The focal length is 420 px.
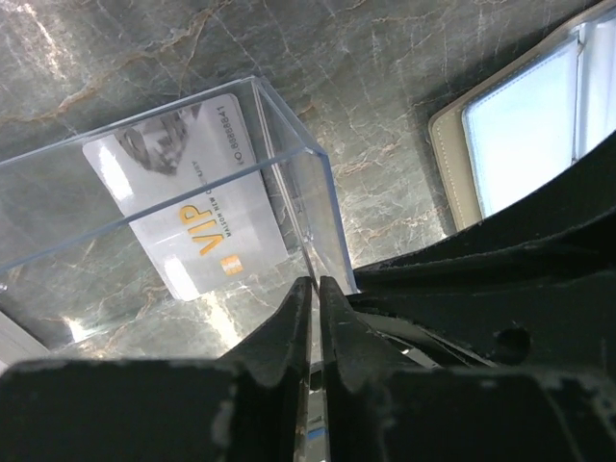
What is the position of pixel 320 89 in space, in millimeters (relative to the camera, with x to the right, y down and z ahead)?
(5, -56, 164)

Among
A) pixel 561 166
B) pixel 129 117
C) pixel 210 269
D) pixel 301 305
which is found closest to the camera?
pixel 301 305

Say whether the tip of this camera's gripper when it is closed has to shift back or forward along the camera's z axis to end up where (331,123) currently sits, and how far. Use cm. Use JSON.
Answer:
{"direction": "forward", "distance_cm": 2.6}

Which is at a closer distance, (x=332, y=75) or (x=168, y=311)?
(x=332, y=75)

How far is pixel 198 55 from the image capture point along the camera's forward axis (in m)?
0.143

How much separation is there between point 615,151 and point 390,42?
0.363ft

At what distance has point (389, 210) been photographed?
216 millimetres

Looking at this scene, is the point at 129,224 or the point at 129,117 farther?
the point at 129,224

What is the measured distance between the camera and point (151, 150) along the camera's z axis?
156 millimetres

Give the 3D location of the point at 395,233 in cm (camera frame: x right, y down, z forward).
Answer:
(4.8, 0.1, 22.9)

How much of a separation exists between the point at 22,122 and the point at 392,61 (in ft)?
0.441

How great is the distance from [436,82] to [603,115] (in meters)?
0.100

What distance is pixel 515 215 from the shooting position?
3.60 inches

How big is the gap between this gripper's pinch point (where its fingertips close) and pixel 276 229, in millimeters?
54

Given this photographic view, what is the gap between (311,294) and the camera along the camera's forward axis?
0.420 ft

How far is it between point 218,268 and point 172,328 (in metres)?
0.048

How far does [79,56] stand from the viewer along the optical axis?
0.435 feet

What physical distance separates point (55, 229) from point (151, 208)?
0.037 meters

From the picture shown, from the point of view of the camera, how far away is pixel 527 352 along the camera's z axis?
72 mm

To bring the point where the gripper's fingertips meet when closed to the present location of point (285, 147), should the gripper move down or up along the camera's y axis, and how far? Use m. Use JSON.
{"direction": "up", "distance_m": 0.050}

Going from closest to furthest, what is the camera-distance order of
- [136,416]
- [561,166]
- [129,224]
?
[136,416]
[129,224]
[561,166]

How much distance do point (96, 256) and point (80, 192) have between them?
0.032m

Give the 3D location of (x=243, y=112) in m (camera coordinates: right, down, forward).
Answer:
(-0.024, -0.045, 0.158)

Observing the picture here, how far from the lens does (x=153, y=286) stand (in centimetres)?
19.7

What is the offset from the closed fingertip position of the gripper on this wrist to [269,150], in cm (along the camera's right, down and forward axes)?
(-1.8, -5.2, 2.1)

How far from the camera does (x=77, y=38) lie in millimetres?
130
